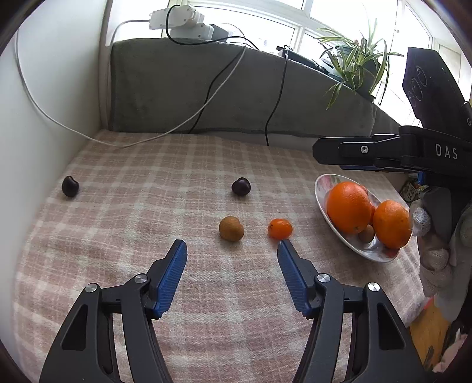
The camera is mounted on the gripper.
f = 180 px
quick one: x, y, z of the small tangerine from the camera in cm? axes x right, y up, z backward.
(5.2, -3.5, -19.1)
